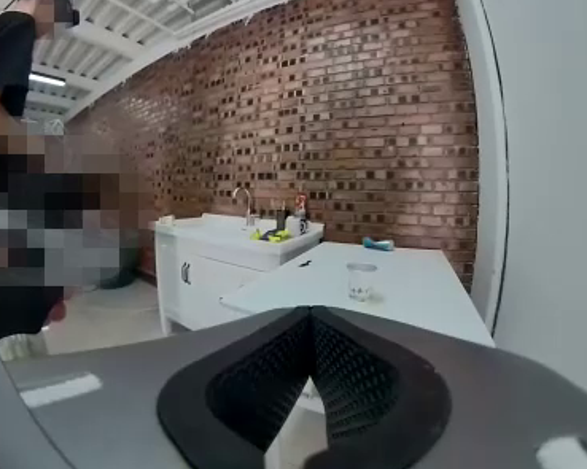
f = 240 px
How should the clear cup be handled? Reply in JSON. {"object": "clear cup", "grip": "gentle, around the sides", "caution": "may be fragile; keep it upright"}
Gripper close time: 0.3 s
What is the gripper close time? 0.3 s
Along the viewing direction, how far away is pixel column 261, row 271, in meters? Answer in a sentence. In camera coordinates, pixel column 261, row 271 has a depth of 1.09 metres.
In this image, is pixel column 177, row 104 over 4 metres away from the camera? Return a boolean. False
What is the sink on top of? A white cabinet
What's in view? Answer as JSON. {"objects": ["brick wall", "sink", "faucet", "white cabinet", "bottles", "white table", "clear cup", "blue object", "yellow item", "black gripper", "person"]}
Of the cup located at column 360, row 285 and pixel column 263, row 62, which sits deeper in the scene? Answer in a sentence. Looking at the cup located at column 360, row 285 and pixel column 263, row 62, the one further back is pixel column 263, row 62.
